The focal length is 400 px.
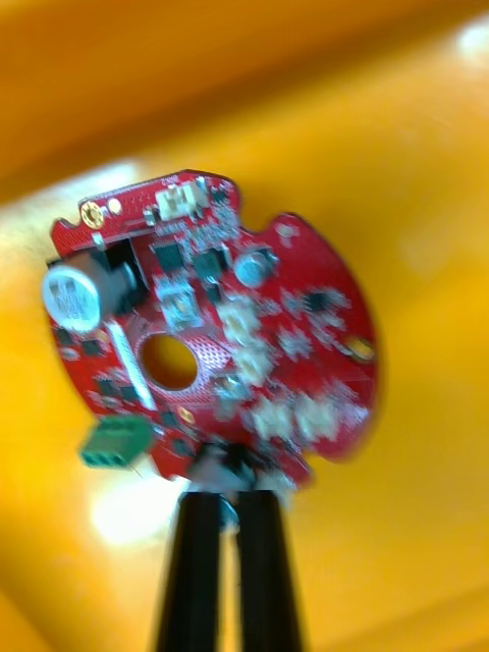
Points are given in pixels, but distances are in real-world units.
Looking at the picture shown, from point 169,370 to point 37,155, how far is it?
6.8 cm

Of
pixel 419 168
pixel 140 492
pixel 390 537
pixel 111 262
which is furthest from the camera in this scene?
pixel 390 537

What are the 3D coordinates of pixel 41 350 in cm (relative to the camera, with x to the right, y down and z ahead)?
(-6.0, 1.1, 12.3)

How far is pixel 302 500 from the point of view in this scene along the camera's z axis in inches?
6.01

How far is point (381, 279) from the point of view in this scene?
12.7 cm

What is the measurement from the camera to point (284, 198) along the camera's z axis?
0.381 feet

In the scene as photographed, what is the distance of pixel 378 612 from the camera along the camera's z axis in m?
0.179

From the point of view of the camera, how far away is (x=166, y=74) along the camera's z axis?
0.104 m

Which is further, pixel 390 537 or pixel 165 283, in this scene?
pixel 390 537

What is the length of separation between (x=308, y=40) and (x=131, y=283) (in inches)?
3.12

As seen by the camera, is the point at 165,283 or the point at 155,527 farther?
the point at 155,527

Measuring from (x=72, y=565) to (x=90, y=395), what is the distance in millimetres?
83

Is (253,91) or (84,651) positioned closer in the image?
(253,91)

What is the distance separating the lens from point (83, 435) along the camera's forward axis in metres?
0.133

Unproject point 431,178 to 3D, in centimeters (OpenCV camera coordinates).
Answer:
(5.9, -4.1, 11.9)

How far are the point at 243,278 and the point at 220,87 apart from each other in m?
0.053

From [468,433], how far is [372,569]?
7.3cm

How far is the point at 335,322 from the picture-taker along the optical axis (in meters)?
0.097

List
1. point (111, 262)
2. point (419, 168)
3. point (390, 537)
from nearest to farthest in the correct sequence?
point (111, 262), point (419, 168), point (390, 537)

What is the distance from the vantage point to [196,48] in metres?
0.103

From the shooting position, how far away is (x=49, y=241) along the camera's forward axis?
0.113m

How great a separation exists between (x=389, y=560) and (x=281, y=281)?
0.145 meters

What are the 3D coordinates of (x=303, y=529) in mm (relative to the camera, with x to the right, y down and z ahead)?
(27, 84, 157)
